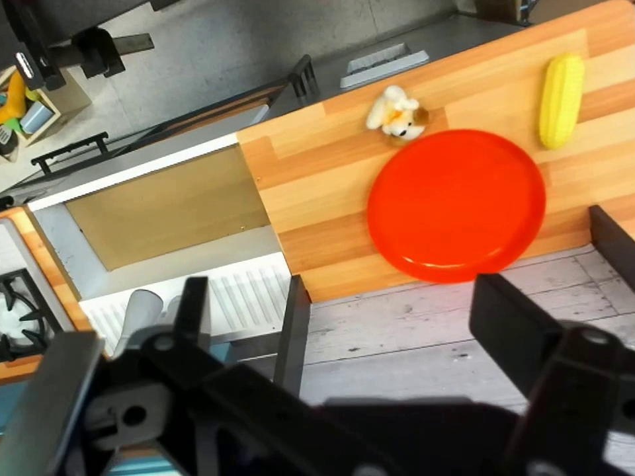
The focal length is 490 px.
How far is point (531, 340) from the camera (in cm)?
13.0
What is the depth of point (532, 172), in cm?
50.4
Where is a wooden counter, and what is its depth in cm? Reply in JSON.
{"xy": [324, 198], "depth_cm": 58.2}
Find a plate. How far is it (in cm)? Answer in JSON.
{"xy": [456, 205], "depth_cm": 54.6}
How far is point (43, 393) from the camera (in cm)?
10.0
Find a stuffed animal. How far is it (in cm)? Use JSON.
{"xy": [393, 114], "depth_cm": 48.1}
